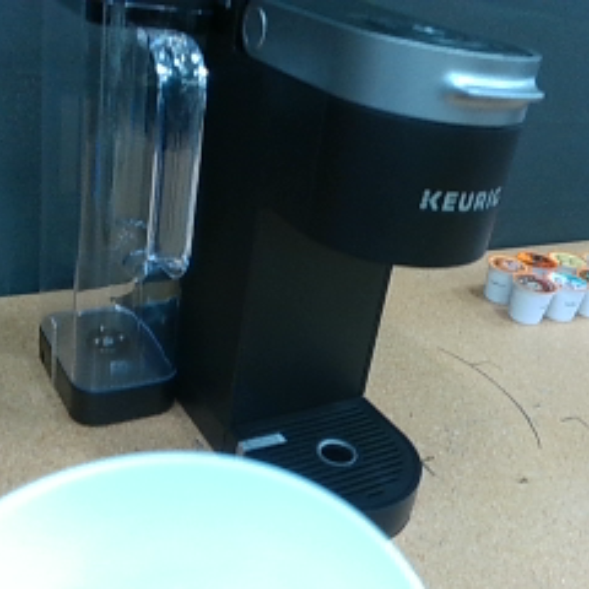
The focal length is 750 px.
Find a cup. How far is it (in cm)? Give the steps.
Position in the image: (533, 288)
Edge pixels: (530, 321), (537, 275)
Size in the image = sqrt((537 - 530)^2 + (321 - 275)^2) = 47 px
Actual size: about 5.3 cm
Distance from the camera = focal length * actual size / size in the image = 750 * 5.3 / 47 = 84.6 cm
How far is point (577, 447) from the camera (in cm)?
62.6
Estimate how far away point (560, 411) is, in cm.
67.5
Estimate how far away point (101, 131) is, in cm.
44.7
